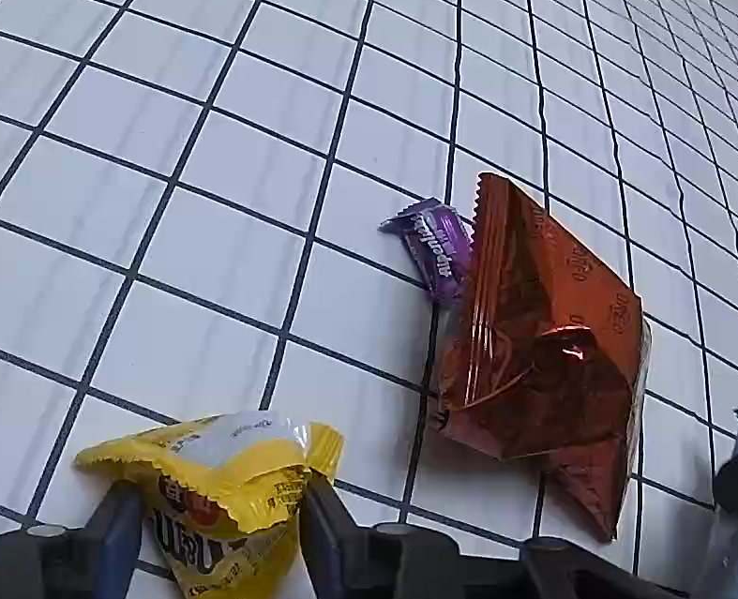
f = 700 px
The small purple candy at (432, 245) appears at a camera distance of 9.3 inches.
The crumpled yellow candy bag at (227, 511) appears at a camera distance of 4.9 inches.
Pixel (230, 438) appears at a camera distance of 5.6 inches.
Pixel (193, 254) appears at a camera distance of 8.1 inches.
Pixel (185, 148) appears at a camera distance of 8.9 inches.
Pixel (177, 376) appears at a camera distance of 7.3 inches.
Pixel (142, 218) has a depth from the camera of 8.1 inches.
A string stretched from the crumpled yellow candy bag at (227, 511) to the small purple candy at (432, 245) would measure 5.3 inches.
